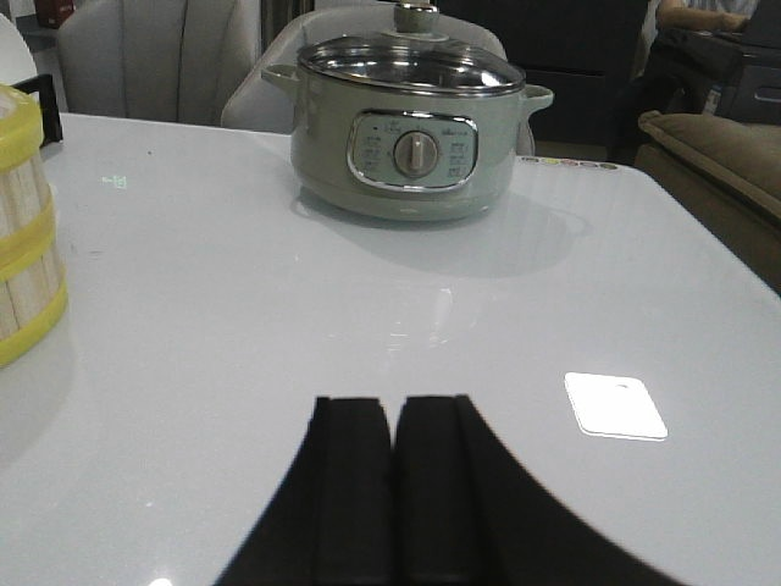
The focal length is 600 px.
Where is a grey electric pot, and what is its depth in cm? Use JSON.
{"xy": [410, 115], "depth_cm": 53.8}
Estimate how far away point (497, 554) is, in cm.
7.5
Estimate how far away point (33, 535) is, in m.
0.276
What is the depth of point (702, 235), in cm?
67.6
